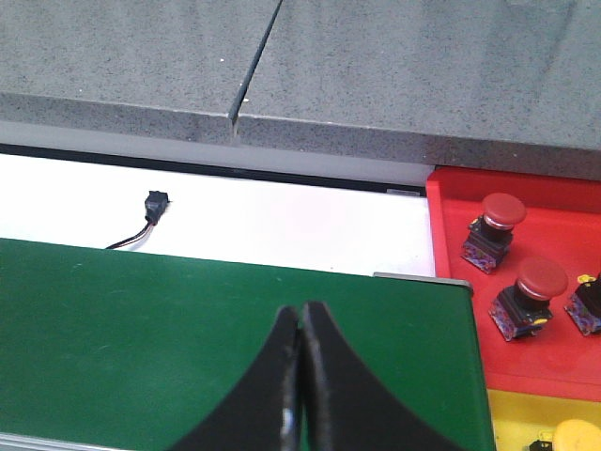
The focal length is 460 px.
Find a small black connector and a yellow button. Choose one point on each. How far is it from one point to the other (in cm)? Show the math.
Small black connector: pixel (157, 201), depth ≈ 49.2 cm
Yellow button: pixel (575, 434), depth ≈ 27.7 cm
Offset in the image plane ≈ 35.1 cm
Depth offset = 49.2 − 27.7 = 21.5 cm
Distance = √(offset in the image plane² + depth offset²) = √(35.1² + 21.5²) = 41.2 cm
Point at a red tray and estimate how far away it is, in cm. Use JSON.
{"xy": [556, 362], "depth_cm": 38.6}
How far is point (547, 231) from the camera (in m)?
0.49
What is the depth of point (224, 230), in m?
0.48
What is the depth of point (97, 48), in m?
0.55
